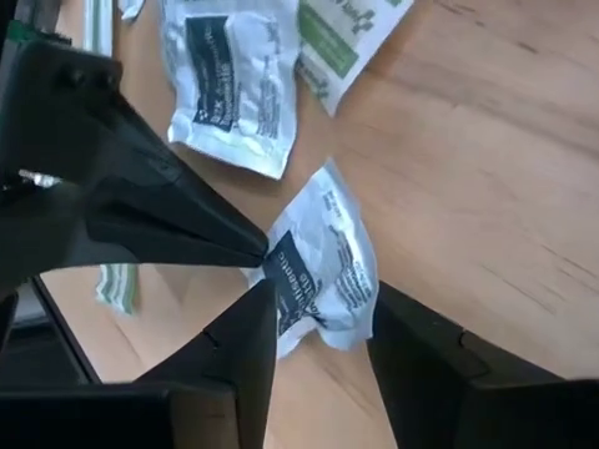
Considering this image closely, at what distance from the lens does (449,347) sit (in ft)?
0.22

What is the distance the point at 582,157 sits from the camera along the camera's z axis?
0.252ft

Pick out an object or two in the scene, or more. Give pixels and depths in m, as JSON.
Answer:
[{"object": "dark printed label", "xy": [291, 277], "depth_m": 0.122}]

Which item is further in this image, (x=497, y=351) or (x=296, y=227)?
(x=296, y=227)

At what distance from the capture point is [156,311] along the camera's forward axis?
0.18 meters

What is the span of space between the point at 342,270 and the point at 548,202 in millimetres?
49

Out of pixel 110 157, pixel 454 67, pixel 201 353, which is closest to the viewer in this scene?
pixel 201 353

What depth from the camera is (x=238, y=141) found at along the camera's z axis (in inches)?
5.10

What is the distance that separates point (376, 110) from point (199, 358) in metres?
0.07

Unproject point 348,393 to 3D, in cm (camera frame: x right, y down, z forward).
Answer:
(1.4, 4.9, 11.7)

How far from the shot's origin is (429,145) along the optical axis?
0.09 meters

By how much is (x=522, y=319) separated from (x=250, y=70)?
0.10m

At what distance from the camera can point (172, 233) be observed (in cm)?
12.4

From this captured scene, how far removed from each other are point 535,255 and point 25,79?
125 millimetres

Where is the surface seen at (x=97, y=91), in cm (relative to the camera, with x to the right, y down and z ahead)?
(-5.6, -3.7, 10.9)

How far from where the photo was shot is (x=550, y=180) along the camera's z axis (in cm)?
8.0

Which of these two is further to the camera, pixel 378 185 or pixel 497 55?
pixel 378 185

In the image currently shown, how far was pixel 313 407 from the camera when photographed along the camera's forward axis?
12.7cm
